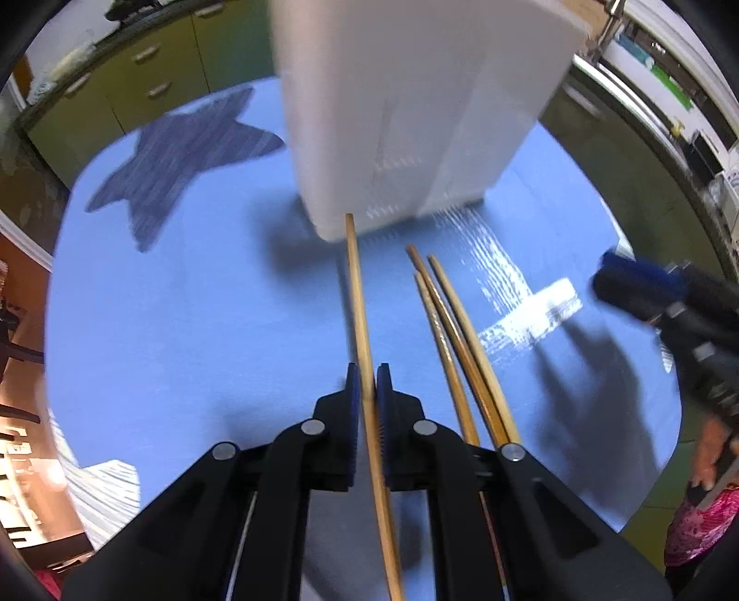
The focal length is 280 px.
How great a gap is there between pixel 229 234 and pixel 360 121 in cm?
12.1

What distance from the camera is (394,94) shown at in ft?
0.271

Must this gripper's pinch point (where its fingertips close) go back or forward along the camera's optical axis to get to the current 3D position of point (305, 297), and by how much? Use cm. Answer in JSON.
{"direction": "forward", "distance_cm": 3.0}

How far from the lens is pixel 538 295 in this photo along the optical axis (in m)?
0.177

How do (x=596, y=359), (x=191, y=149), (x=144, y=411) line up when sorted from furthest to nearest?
(x=191, y=149) → (x=596, y=359) → (x=144, y=411)

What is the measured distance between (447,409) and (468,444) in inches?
3.06

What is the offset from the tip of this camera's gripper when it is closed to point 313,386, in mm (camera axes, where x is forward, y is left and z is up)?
(14, 28, -9)

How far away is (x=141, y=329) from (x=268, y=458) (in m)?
0.146

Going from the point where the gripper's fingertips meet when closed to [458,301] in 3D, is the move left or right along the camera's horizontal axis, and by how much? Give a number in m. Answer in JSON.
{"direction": "right", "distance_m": 0.056}

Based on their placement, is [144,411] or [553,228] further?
[553,228]

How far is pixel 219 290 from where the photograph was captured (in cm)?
15.7

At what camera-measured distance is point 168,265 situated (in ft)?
0.521

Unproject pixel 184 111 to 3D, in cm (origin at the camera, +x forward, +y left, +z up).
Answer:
(22.0, 21.1, 22.2)

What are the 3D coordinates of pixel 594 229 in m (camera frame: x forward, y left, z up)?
(0.211, -0.228, 0.074)

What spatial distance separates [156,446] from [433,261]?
210mm

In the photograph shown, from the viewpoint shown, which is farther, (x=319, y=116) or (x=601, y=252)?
(x=601, y=252)

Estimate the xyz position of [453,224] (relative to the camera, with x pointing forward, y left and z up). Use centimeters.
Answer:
(18.9, -6.1, 5.6)

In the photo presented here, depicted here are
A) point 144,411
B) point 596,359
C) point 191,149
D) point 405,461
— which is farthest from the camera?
point 191,149

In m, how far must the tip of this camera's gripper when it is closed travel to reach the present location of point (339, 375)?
0.023

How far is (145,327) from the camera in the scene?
143 mm

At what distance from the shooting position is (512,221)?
0.197 meters

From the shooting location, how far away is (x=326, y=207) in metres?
0.137

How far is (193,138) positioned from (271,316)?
20.9 cm

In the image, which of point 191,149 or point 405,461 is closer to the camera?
point 405,461

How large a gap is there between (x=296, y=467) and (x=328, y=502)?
88 millimetres

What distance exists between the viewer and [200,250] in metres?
0.164

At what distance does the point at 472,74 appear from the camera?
0.260 feet
